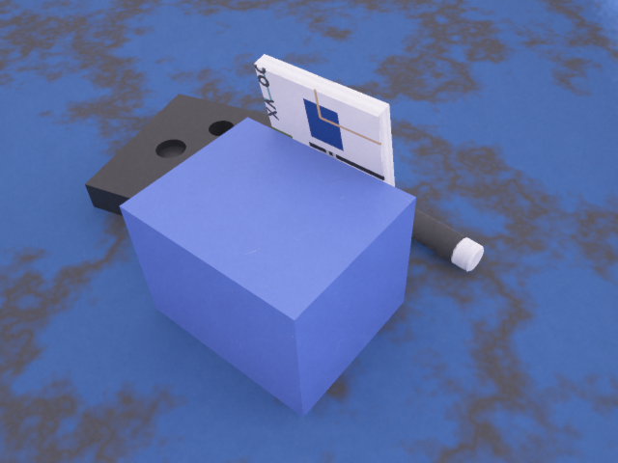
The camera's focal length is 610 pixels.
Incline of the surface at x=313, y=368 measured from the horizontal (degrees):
90
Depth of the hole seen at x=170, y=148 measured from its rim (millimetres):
6
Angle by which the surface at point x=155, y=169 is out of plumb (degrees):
90
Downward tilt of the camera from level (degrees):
46
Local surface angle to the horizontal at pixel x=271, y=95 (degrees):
79
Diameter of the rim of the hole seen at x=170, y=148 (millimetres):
20
